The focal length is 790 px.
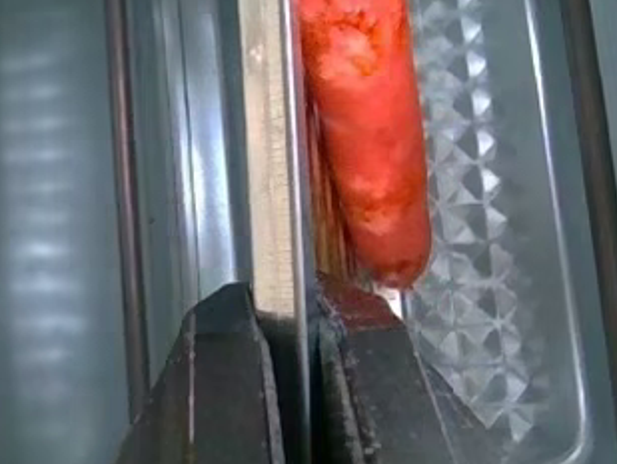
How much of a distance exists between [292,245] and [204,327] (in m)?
0.012

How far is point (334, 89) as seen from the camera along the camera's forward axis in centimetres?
10.4

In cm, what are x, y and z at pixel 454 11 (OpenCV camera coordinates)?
(5.3, -8.2, 30.3)

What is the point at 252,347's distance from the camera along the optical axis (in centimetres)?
7.4

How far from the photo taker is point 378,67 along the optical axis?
10.3 centimetres

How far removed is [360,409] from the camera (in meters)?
0.068

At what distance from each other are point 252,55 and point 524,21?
23.2cm

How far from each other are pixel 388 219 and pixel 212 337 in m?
0.058

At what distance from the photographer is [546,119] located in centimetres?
29.3

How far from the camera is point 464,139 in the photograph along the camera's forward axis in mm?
299

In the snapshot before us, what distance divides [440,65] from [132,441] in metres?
0.258

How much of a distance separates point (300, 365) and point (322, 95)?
4.3cm

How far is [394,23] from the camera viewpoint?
0.102 m

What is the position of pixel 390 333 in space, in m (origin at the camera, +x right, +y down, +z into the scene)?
(0.008, 0.010, 0.077)

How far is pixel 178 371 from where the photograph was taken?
71 millimetres

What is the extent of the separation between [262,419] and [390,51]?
56 mm

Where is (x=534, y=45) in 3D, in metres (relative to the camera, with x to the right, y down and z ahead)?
(0.080, -0.067, 0.297)

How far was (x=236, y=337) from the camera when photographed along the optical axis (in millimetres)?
75
